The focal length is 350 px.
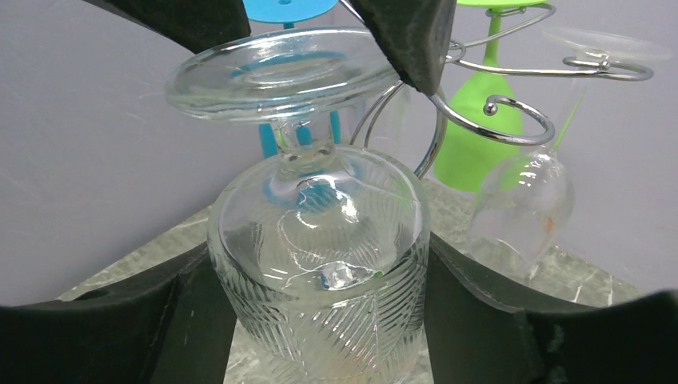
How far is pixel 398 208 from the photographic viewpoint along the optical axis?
0.336 ft

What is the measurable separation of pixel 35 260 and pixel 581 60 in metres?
0.575

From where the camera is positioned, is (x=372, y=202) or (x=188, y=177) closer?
(x=372, y=202)

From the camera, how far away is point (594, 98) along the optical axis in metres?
0.423

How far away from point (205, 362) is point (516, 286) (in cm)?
8.8

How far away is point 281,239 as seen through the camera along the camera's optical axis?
3.84 inches

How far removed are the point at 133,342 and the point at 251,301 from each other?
0.034 metres

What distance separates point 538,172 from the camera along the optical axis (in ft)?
0.836

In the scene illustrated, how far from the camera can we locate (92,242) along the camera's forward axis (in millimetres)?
456

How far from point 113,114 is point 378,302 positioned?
1.424 feet

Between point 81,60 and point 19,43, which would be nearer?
point 19,43

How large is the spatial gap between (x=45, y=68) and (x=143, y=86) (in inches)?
3.71

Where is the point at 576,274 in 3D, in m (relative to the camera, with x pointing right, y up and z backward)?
(0.336, -0.122, -0.499)

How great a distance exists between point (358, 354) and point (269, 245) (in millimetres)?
44

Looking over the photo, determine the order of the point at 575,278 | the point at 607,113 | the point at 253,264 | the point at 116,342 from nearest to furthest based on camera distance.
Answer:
the point at 116,342 → the point at 253,264 → the point at 607,113 → the point at 575,278

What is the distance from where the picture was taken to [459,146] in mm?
323

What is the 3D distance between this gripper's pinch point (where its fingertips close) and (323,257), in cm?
5.3

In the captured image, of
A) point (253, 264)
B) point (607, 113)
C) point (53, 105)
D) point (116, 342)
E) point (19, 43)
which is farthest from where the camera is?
point (607, 113)

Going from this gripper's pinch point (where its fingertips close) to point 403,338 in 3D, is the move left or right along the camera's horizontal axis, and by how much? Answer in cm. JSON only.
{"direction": "right", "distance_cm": 2.5}

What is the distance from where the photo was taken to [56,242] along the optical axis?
1.382 ft

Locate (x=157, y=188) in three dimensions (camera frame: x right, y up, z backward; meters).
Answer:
(-0.270, 0.003, -0.497)

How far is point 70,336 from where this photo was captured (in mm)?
52

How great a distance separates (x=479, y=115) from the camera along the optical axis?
308mm

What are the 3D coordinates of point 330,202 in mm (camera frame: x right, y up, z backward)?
(-4, -4, -99)

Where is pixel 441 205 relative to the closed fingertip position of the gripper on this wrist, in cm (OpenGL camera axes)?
(16.9, -0.6, -43.9)

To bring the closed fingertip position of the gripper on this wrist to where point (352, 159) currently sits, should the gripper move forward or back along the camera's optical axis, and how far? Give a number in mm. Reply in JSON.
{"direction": "back", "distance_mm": 43}
